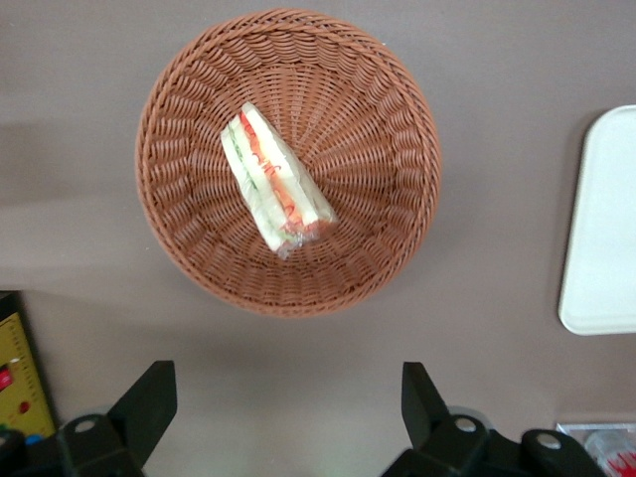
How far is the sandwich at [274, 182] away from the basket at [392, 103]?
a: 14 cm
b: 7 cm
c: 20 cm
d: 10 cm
a: 14 cm

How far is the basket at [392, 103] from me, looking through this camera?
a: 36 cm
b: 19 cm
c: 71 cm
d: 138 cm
a: 36 cm

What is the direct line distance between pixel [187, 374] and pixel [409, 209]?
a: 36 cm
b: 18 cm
a: 36 cm

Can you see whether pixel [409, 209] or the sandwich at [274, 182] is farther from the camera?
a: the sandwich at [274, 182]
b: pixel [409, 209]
b: pixel [409, 209]

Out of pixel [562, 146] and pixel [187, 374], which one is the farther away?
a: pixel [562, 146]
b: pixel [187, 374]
b: pixel [187, 374]

